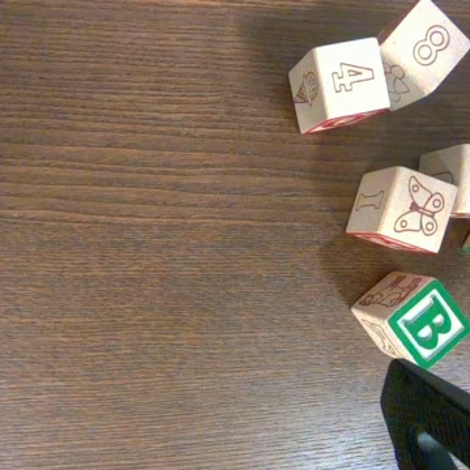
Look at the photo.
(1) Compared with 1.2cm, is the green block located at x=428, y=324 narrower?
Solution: No
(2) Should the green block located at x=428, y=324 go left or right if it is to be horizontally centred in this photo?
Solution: left
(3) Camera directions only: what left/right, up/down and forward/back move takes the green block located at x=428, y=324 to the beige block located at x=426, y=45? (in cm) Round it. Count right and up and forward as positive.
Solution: +0, +12, +0
